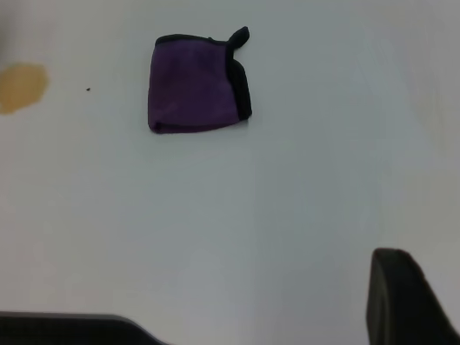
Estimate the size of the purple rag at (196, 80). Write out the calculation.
Physical size ~ 10.6 cm
Edge pixels: (150, 82), (246, 78)
Size in pixels = sqrt((246 - 150)**2 + (82 - 78)**2) = 96 px
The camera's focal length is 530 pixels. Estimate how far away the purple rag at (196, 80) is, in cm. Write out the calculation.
Depth = focal length * physical size / size in pixels = 530 * 10.6 / 96 = 58.5 cm
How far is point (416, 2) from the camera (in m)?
0.674
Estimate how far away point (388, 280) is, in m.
0.105
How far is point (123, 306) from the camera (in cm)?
46.5
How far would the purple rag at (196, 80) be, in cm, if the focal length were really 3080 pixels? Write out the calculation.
Depth = focal length * physical size / size in pixels = 3080 * 10.6 / 96 = 340.1 cm
